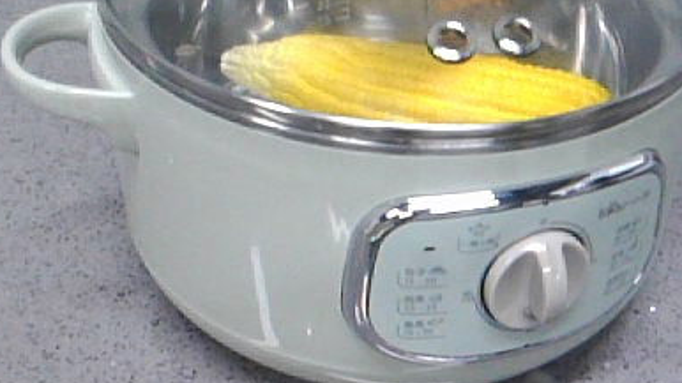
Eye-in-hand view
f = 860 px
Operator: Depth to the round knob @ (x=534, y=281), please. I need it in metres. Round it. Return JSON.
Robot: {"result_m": 0.28}
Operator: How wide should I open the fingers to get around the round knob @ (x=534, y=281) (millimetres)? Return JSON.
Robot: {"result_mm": 38}
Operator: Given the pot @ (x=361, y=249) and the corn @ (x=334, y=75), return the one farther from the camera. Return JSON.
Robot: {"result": "corn"}
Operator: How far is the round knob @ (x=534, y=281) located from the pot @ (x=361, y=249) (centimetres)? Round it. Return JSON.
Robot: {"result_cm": 6}
